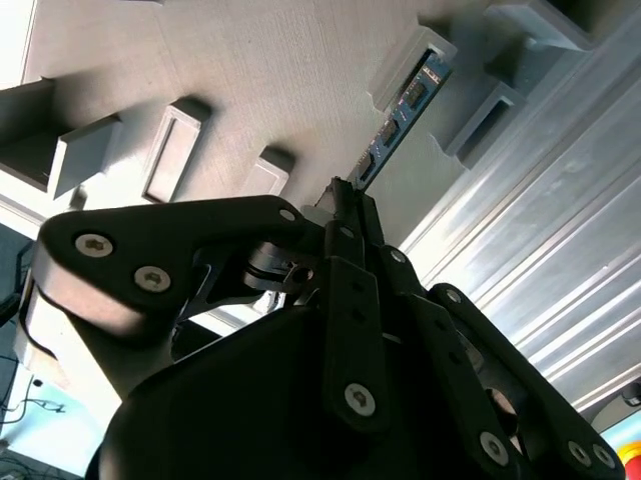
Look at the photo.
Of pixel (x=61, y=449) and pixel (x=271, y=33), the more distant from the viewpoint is pixel (x=61, y=449).
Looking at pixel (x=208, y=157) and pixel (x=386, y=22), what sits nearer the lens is pixel (x=386, y=22).
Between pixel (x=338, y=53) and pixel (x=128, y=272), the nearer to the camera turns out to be pixel (x=128, y=272).
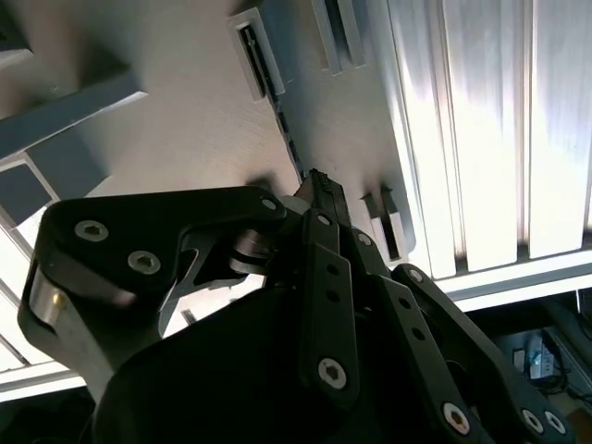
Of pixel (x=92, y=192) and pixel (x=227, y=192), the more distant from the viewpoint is pixel (x=92, y=192).
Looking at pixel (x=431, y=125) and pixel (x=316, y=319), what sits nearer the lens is pixel (x=316, y=319).
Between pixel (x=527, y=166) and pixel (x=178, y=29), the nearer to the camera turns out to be pixel (x=178, y=29).
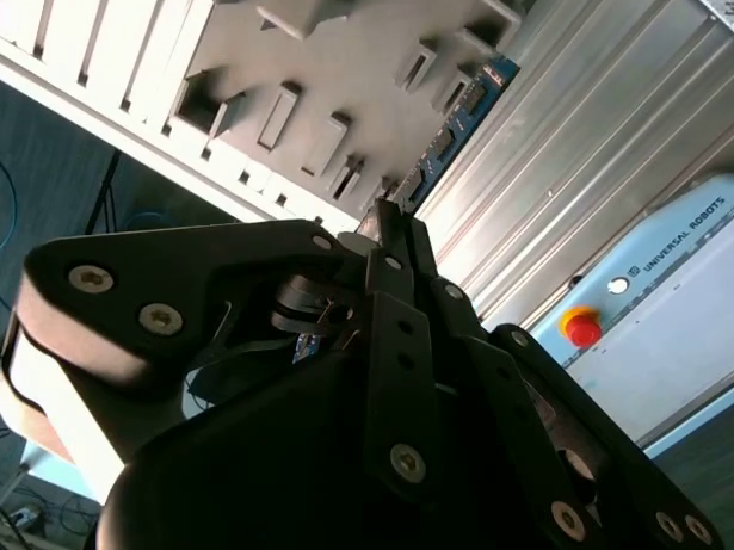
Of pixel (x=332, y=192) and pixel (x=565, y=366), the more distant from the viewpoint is pixel (x=565, y=366).
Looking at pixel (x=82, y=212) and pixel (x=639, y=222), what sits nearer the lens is pixel (x=639, y=222).
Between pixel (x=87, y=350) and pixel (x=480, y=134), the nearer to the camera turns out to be pixel (x=87, y=350).
